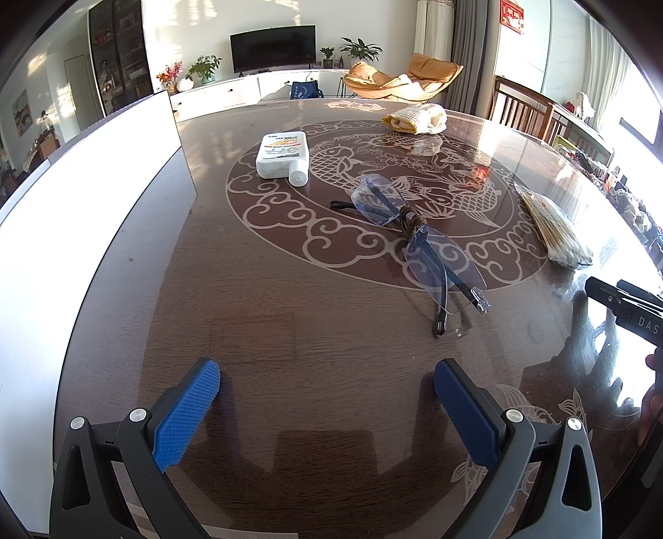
Which one is more distant from the lens: the white bottle at pixel (284,155) or the knitted cloth at pixel (416,120)? -> knitted cloth
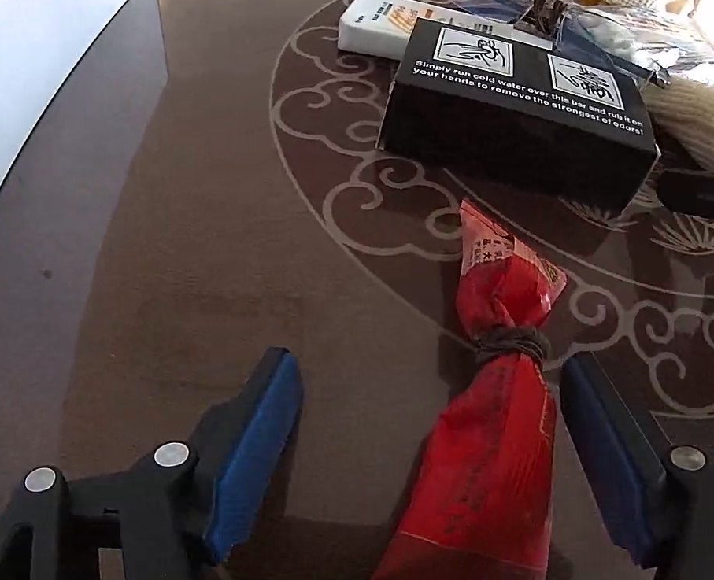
Which one is more distant from the lens: the surface at (179,341) or the red packet at pixel (486,446)? -> surface at (179,341)
